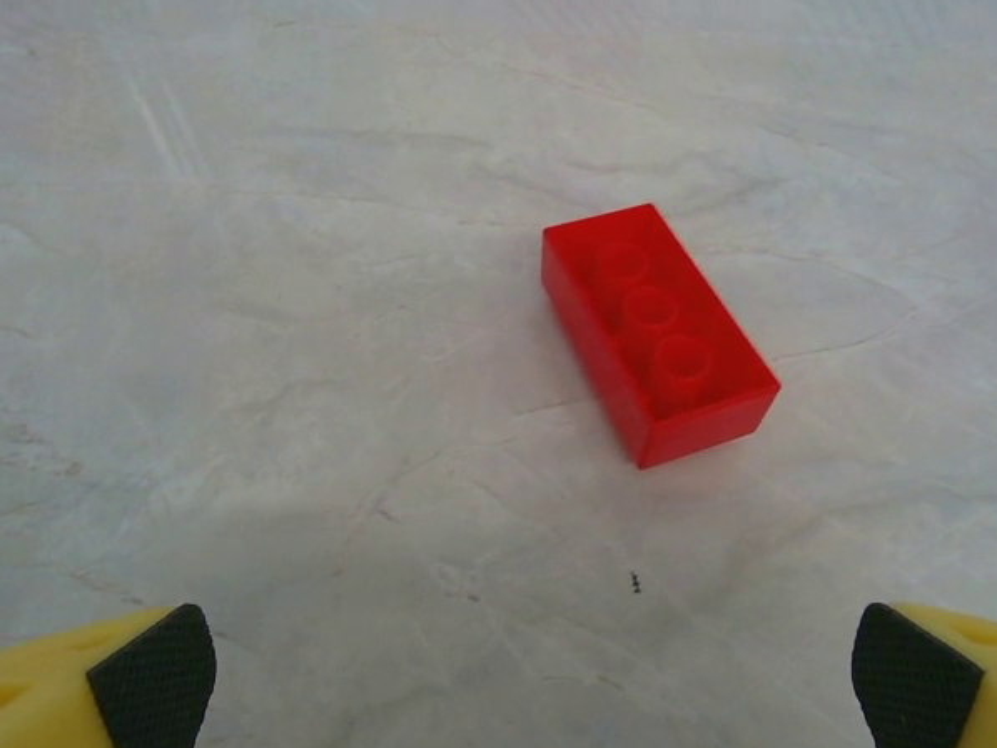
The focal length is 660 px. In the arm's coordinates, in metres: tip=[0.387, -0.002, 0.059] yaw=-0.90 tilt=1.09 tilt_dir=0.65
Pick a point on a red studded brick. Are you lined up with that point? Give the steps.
Red studded brick: pixel (658, 333)
Where the gripper would land, going straight down: (522, 705)
Offset right in the picture ~ 0.030 m
Offset up in the picture ~ 0.070 m
Picture right, in the arm's axes = (cos(yaw), sin(yaw)) = (cos(-0.90), sin(-0.90)) = (0.622, -0.783)
Picture up, in the arm's axes = (-sin(yaw), cos(yaw)) = (0.783, 0.622)
Move = offset right * picture right + offset up * picture up = 0.030 * (0.622, -0.783) + 0.070 * (0.783, 0.622) = (0.073, 0.020) m
Target = tip + move = (0.387, -0.002) + (0.073, 0.020) = (0.460, 0.018) m
Length of the move = sqrt(0.073**2 + 0.020**2) = 0.076 m
Lined up (within 0.02 m)? 0.076 >= 0.02, so no
